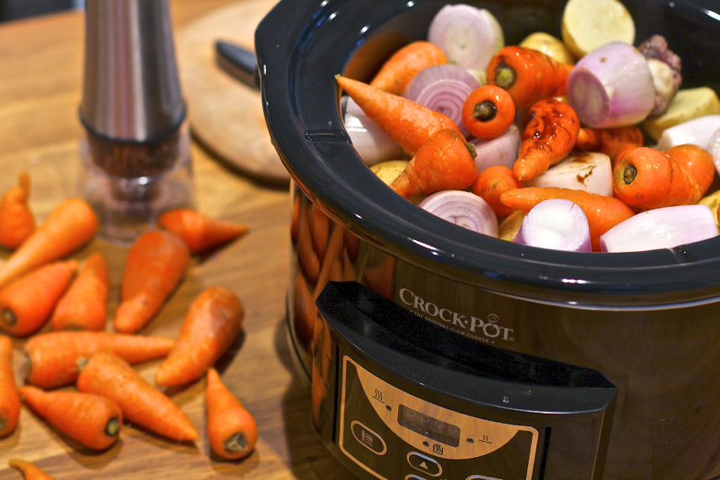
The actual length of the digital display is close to 34 mm.
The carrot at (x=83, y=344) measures 33 mm across.
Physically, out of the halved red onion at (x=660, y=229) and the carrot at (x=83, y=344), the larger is the carrot.
